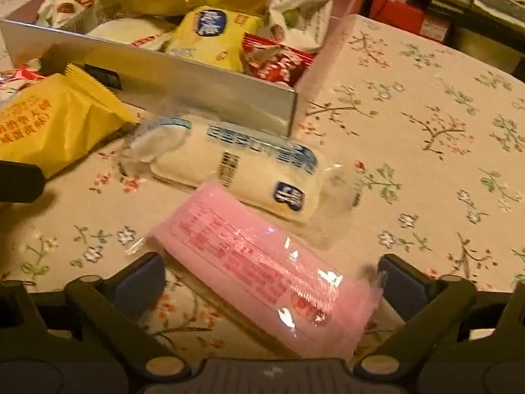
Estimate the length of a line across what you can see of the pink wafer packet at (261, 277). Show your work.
Real span ≈ 3.5 cm
Endpoints: (239, 313), (288, 235)
Span in the image = √((288 - 239)² + (313 - 235)²) = 92 px
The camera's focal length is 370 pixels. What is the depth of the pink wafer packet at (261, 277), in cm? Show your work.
Distance = focal length × real span / span in the image = 370 × 3.5 / 92 = 14.1 cm
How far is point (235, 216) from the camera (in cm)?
14.2
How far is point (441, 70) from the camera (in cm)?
29.0
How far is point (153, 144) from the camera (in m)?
0.171
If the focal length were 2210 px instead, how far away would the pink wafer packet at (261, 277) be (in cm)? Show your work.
Distance = focal length × real span / span in the image = 2210 × 3.5 / 92 = 84.1 cm
